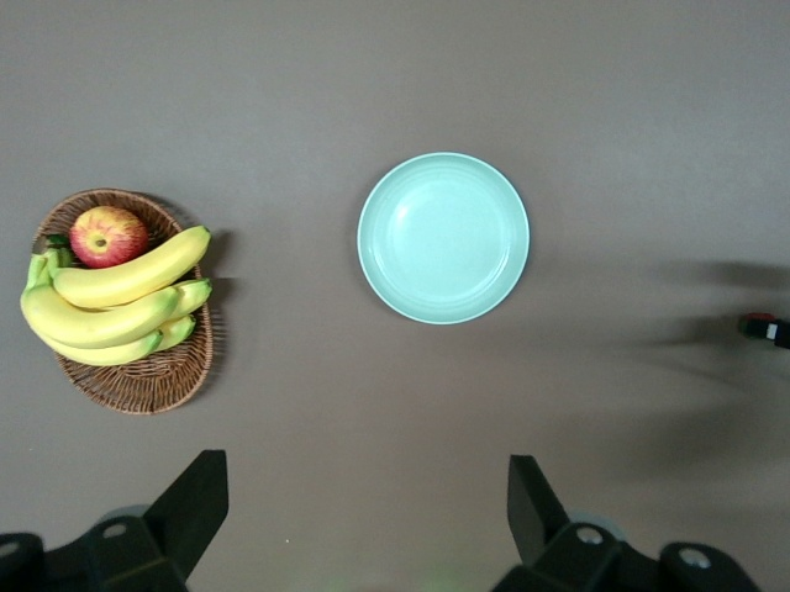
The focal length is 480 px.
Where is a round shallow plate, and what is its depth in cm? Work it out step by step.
Position in the image: (442, 237)
Edge pixels: (358, 238), (528, 238)
Size in the image = 528 - 358 = 170 px
Real size ≈ 19.8 cm
Distance from the camera = focal length × real size / size in the image = 480 × 19.8 / 170 = 55.9 cm
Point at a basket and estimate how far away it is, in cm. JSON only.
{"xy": [157, 382], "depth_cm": 61.5}
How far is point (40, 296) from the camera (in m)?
0.519
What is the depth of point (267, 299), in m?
0.599
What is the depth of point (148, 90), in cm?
55.3
